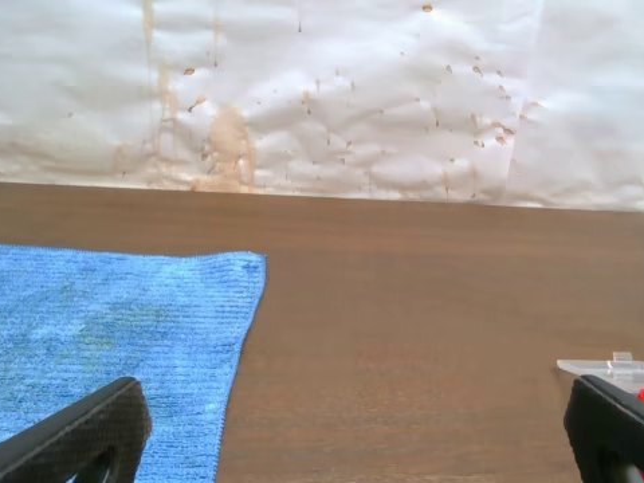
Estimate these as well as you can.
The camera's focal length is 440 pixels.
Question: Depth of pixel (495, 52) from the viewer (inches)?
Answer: approx. 21 inches

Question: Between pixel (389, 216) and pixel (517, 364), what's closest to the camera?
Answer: pixel (517, 364)

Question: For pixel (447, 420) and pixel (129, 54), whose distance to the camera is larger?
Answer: pixel (129, 54)

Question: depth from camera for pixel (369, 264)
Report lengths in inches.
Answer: approx. 19 inches

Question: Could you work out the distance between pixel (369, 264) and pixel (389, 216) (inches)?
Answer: approx. 5 inches

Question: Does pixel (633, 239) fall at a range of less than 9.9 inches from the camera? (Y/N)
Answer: N

